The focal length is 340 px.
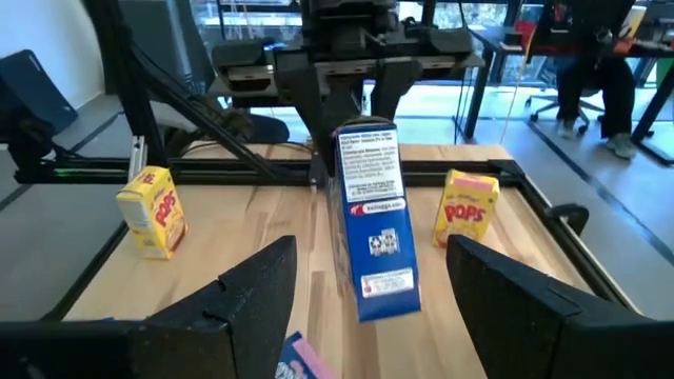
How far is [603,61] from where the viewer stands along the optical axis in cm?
251.6

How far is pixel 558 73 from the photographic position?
2.728 metres

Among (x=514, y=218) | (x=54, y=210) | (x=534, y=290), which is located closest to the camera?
(x=534, y=290)

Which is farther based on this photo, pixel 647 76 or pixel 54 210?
pixel 647 76

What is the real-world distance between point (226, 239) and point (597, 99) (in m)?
3.539

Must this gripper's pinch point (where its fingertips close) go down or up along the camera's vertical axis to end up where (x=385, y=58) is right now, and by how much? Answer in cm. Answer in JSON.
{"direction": "up", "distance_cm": 11.4}

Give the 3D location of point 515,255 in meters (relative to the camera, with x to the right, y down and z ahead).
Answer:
(0.277, 0.105, 0.549)

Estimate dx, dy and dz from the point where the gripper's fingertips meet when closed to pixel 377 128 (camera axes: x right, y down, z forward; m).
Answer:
(0.010, -0.056, 0.102)

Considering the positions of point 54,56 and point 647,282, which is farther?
point 54,56

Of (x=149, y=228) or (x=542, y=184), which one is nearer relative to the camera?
(x=149, y=228)

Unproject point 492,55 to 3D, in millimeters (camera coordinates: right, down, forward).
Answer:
(1030, -938, 2357)

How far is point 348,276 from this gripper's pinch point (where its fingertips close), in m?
0.118

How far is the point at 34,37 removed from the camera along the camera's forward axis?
8.207 feet

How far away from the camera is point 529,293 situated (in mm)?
66

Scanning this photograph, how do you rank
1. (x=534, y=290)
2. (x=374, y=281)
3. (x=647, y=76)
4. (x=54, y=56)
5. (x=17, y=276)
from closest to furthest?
(x=534, y=290) < (x=374, y=281) < (x=17, y=276) < (x=54, y=56) < (x=647, y=76)

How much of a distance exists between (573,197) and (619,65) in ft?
3.811

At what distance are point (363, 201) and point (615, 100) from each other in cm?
329.9

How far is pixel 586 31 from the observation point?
1.916 m

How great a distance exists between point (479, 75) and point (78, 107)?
3338 mm

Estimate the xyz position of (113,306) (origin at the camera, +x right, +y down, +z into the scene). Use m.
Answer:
(-0.310, 0.157, 0.455)

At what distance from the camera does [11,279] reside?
56.68 inches

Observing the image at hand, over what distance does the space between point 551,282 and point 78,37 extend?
3.873 metres

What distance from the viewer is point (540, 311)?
6.2 centimetres

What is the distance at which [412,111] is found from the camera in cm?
318.0

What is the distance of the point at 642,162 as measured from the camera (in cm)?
255.9

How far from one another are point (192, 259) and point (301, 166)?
11.40 inches

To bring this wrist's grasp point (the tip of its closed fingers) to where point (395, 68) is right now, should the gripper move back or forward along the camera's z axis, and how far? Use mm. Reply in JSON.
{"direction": "forward", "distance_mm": 126}
